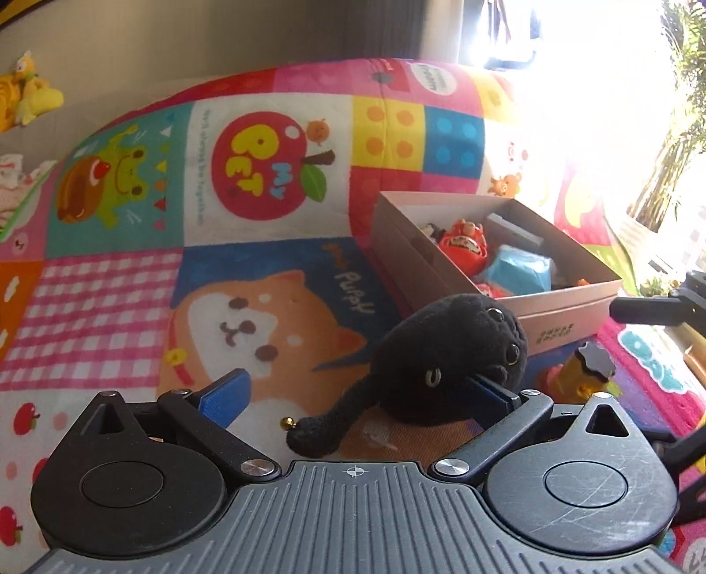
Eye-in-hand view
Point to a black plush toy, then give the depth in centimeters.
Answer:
446,358, 14 cm
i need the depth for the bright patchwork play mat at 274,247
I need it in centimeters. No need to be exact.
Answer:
36 cm
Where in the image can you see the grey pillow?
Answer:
Not visible
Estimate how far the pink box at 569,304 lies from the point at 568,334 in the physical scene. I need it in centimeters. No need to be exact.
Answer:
5 cm
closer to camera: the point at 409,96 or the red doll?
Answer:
The red doll
